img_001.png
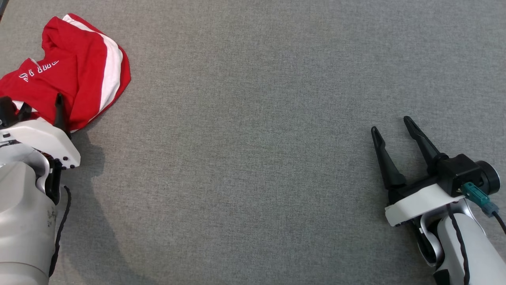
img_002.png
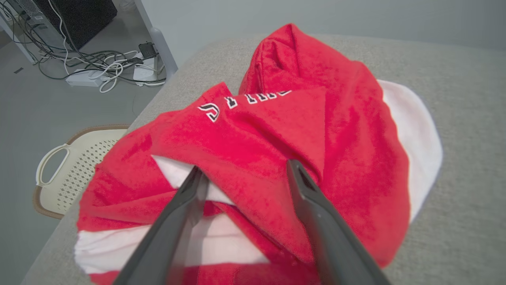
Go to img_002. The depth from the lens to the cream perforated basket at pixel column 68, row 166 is 0.49 m.
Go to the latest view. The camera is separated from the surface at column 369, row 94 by 0.12 m.
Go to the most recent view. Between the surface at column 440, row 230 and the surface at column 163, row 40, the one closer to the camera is the surface at column 440, row 230.
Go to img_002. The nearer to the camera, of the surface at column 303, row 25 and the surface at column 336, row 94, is the surface at column 336, row 94.
